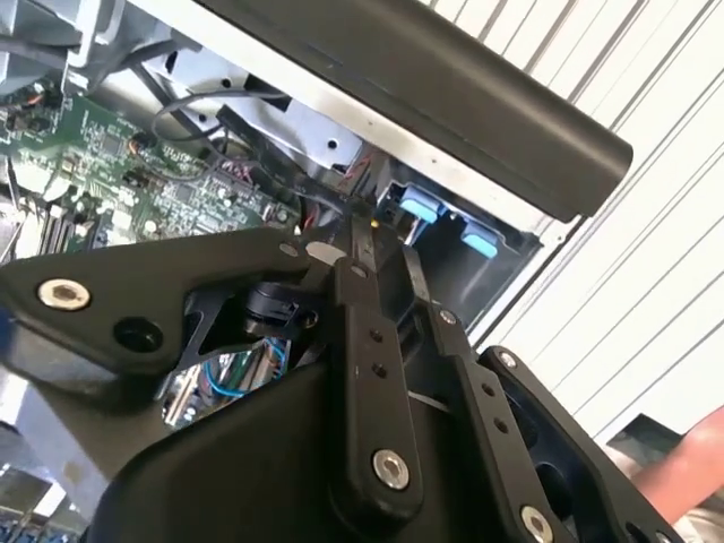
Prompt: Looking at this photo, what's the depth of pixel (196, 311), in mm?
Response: 91 millimeters

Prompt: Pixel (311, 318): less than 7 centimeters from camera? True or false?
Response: false

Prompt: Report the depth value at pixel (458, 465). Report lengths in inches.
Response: 3.2 inches

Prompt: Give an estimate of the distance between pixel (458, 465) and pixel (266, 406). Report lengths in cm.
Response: 3.6 centimeters

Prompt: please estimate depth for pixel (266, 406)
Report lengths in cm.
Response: 7.5 centimeters

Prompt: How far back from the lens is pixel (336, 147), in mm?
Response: 240 millimeters

